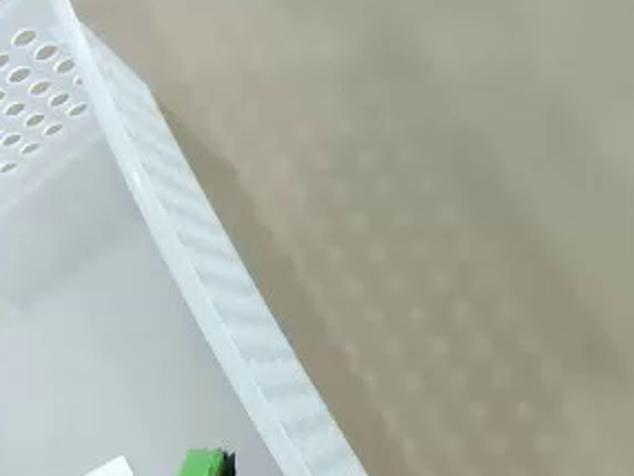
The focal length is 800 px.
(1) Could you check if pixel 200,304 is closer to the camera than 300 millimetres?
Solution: yes
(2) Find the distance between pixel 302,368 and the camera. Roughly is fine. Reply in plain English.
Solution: Roughly 261 millimetres.
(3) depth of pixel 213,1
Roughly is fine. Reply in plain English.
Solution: I'd estimate 290 millimetres.
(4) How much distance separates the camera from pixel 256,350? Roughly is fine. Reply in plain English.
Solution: I'd say 237 millimetres.
